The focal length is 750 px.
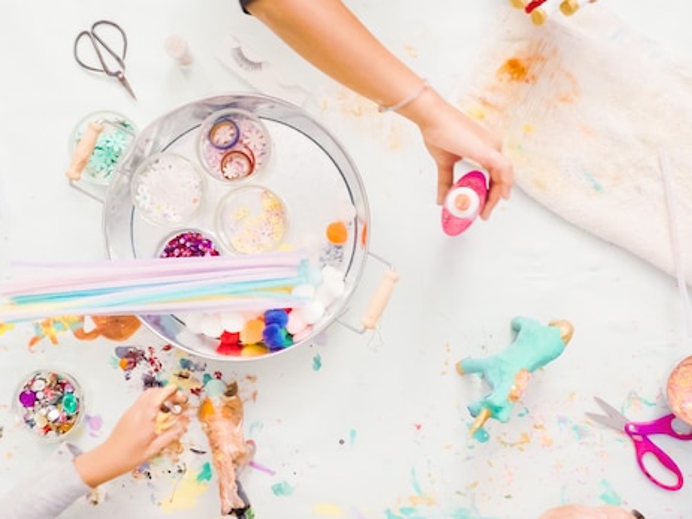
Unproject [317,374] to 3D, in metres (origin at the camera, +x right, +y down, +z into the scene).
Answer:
(-0.04, 0.17, 1.11)

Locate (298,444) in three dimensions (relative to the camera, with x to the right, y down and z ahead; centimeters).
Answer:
(-7, 27, 111)

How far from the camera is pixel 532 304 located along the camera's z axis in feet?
3.66

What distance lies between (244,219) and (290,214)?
0.07m

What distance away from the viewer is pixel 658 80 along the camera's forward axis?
111cm

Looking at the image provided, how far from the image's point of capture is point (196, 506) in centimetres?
111

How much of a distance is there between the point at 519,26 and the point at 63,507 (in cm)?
95

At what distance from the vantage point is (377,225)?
1.12m

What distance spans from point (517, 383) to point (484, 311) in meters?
0.14

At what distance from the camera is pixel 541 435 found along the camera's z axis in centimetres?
111

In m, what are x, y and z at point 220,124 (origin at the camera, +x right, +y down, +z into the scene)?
(-0.18, -0.19, 1.07)

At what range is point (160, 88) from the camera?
3.68ft

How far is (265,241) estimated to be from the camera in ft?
3.54

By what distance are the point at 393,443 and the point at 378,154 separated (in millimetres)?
427

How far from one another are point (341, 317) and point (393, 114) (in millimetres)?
310

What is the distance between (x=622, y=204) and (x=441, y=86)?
0.32m

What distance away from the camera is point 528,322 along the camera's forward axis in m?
1.07

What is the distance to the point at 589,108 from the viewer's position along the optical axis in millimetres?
1120
